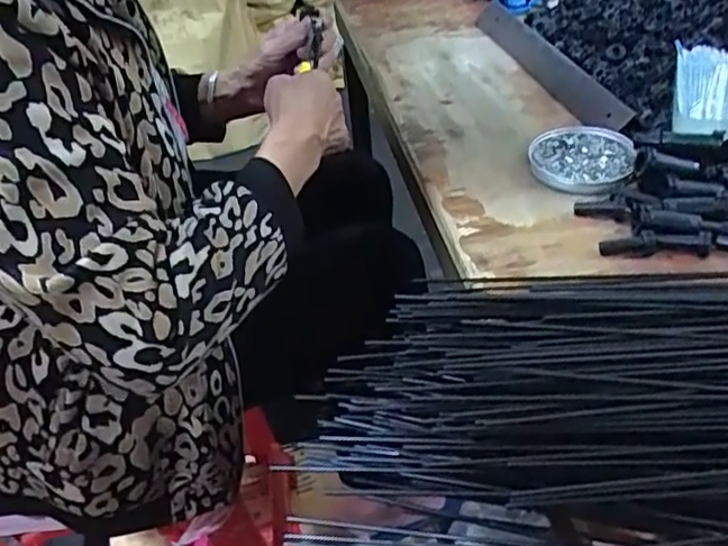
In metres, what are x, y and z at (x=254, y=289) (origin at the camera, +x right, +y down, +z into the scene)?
(-0.085, 0.013, 0.528)

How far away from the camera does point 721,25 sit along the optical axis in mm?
683

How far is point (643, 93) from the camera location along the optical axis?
0.64m

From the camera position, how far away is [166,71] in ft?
2.49

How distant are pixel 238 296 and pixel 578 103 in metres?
0.37

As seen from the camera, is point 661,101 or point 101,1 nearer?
point 101,1

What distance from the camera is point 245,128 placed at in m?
0.82

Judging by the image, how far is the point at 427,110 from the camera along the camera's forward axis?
690 mm

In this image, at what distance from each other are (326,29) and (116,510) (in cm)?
51.9

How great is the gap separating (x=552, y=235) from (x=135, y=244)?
0.30 meters

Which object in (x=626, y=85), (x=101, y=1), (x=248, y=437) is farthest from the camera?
(x=248, y=437)

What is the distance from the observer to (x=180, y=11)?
179.8cm

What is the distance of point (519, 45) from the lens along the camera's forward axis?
748 millimetres

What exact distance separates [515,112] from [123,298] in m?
0.41

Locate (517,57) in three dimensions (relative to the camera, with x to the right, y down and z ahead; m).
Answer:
(0.166, -0.233, 0.741)

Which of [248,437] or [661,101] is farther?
[248,437]

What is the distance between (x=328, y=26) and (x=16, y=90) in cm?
36.5

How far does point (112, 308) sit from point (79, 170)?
9.2cm

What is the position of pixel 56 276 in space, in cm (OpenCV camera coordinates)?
(-19.4, 0.2, 43.2)

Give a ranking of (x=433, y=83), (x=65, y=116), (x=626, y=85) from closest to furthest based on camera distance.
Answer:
(x=65, y=116)
(x=626, y=85)
(x=433, y=83)

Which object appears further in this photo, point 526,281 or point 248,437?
point 248,437

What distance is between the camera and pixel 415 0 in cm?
89.4

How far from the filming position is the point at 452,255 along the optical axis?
51.7 cm
